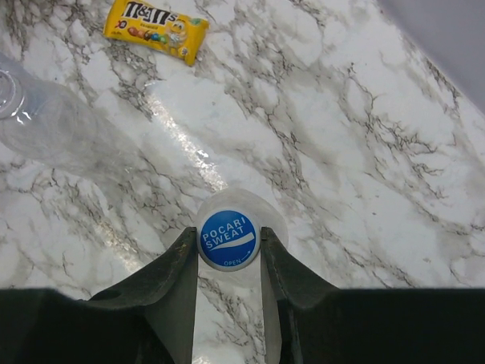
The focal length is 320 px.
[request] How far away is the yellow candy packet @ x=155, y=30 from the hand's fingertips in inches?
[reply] 13.6 inches.
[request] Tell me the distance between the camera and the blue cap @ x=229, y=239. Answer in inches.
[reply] 5.3 inches.
